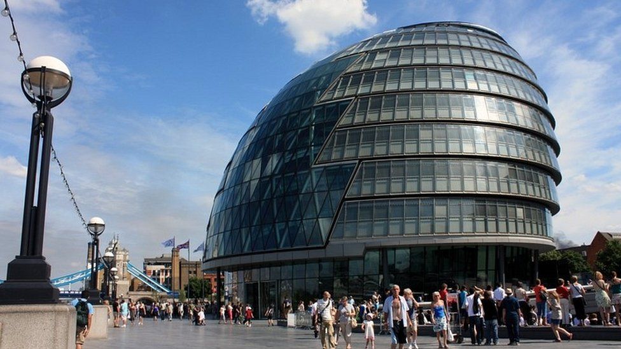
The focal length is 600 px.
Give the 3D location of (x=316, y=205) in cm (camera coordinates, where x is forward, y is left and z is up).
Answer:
(5006, -50, -253)

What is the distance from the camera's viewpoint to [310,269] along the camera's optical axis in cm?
5278

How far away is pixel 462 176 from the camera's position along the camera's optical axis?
1890 inches

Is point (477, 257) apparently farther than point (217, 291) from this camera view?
No

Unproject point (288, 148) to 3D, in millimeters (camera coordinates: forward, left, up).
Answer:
(54875, 1997, 2373)

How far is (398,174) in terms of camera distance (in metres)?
48.3

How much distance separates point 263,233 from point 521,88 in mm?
26796

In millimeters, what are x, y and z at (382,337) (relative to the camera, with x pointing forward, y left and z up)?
(29312, -3510, -7916)

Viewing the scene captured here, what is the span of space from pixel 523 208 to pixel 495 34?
2141cm

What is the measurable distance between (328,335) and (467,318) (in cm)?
735

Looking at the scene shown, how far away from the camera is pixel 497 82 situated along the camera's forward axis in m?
53.3

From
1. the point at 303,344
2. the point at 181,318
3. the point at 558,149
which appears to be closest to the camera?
the point at 303,344

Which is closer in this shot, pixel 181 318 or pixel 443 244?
pixel 443 244

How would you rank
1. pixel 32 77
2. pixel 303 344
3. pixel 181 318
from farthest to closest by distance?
pixel 181 318 > pixel 303 344 > pixel 32 77

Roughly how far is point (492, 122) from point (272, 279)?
24256mm

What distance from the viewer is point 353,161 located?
164 feet

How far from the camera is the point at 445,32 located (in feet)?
191

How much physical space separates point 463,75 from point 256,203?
71.4 ft

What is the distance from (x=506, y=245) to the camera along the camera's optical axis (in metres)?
49.6

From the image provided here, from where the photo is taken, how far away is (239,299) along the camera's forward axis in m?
62.2

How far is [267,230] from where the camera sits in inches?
2111

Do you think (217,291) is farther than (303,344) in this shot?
Yes

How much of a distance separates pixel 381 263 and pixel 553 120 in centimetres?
2363
